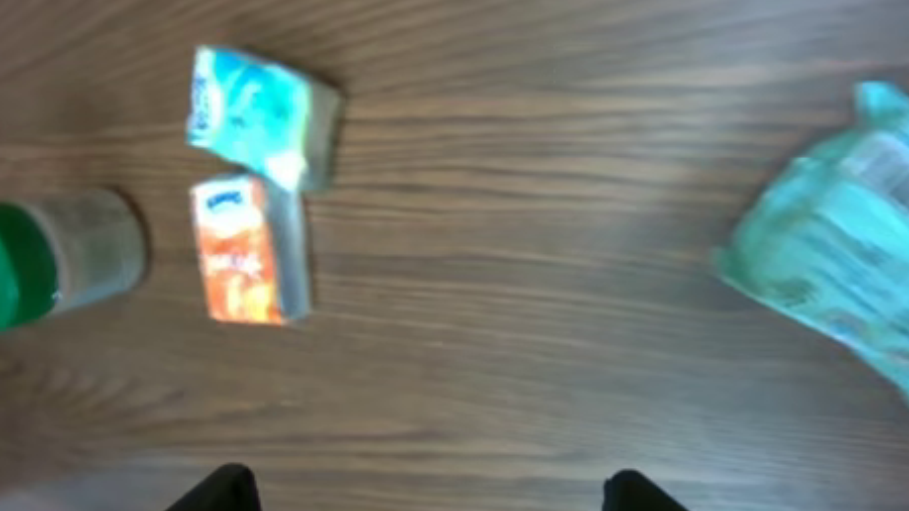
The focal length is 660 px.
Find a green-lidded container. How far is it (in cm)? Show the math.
Pixel: (41, 255)
Endpoints: (32, 200), (52, 314)
Apparent size = √((52 - 32)² + (314 - 200)²) = 116 px
Real size ≈ 6.1 cm
Distance from the camera = focal length × real size / apparent size = 660 × 6.1 / 116 = 34.7 cm
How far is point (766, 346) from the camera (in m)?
0.249
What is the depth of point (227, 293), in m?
0.337
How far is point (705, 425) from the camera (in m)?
0.267
